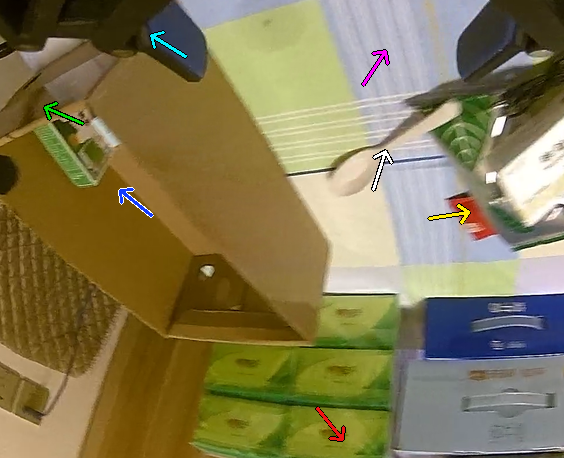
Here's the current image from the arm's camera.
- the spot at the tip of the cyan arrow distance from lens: 9.8 centimetres
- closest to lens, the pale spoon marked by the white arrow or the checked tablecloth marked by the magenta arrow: the checked tablecloth
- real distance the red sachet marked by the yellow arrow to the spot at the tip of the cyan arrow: 37.3 centimetres
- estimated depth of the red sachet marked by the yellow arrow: 39.9 centimetres
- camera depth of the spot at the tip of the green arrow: 26.0 centimetres
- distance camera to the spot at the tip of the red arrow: 49.1 centimetres
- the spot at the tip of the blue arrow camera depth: 50.5 centimetres
